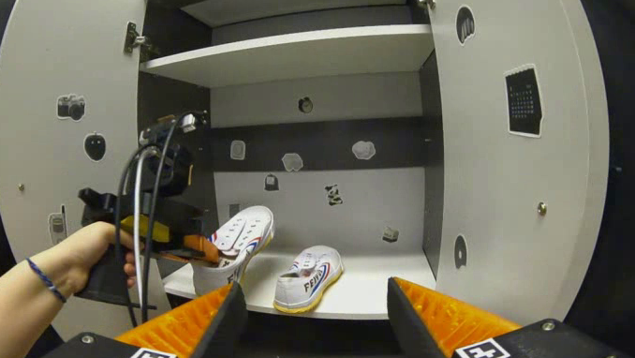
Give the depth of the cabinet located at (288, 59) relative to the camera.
Close to 19.0 inches.

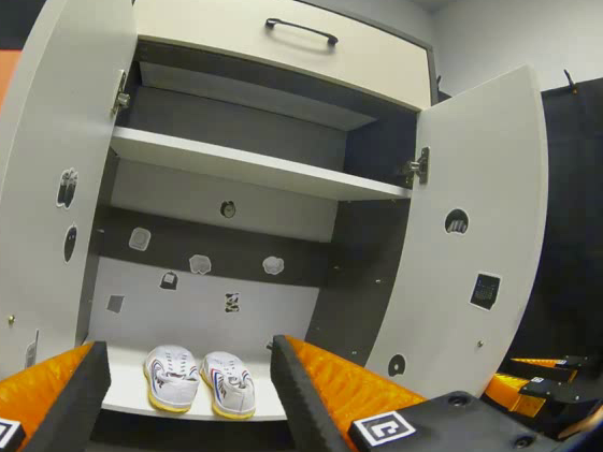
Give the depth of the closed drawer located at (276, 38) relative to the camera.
Close to 17.1 inches.

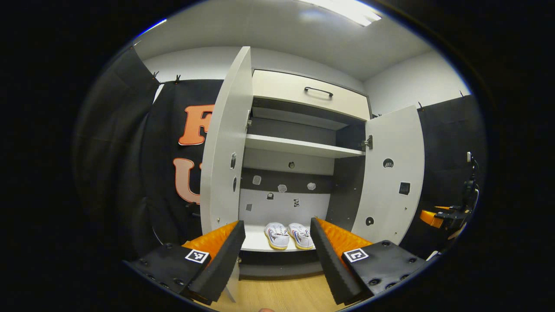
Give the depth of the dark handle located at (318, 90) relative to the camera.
Close to 18.2 inches.

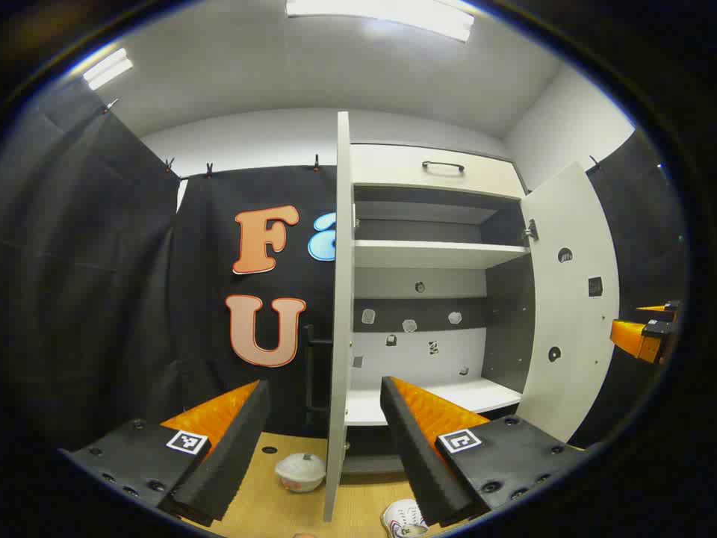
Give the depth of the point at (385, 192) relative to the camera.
Close to 21.9 inches.

